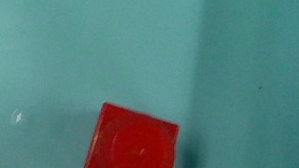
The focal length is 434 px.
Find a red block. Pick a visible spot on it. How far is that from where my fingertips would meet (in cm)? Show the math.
Where the fingertips would meet: at (126, 151), depth ≈ 10.1 cm
Red block: at (131, 154), depth ≈ 14.1 cm
Forward = object depth - fingertip depth = 14.1 - 10.1 = 4.0 cm
Right of the fingertips ≈ 0.5 cm
Down from the fingertips ≈ 1.0 cm
Distance = sqrt(forward^2 + right^2 + down^2) = sqrt(4.0^2 + 0.5^2 + 1.0^2) = 4.2 cm
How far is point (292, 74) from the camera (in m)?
0.20
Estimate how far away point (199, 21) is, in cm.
20.9
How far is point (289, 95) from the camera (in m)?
0.20
